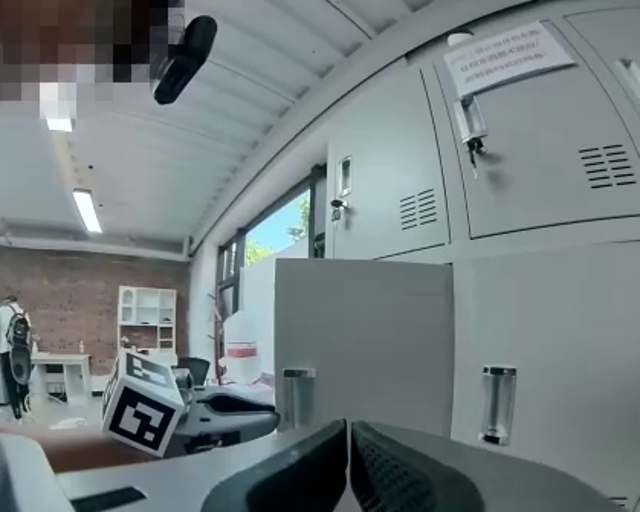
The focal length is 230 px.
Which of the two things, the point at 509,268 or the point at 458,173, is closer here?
the point at 509,268

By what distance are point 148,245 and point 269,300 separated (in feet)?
9.914

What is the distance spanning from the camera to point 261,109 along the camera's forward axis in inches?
72.74

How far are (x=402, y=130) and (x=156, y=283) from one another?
465.3cm

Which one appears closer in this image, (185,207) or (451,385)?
(451,385)

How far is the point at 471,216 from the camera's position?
1.040ft

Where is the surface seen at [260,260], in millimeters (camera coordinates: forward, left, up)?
(2690, 690, -42)

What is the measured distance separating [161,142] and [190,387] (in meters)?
2.606

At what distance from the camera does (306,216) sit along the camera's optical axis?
7.252ft

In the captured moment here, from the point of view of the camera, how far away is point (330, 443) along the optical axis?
0.237ft

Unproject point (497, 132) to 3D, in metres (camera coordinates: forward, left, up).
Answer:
(0.304, -0.275, 0.217)

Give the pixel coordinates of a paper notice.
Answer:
[504,57]

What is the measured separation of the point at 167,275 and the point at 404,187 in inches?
183.01

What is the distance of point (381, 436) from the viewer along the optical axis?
0.070m

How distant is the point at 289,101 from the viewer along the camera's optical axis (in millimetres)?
1784

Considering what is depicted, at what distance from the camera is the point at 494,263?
275 mm

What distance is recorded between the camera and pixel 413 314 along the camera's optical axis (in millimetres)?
306

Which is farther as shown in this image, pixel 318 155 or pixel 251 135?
pixel 251 135
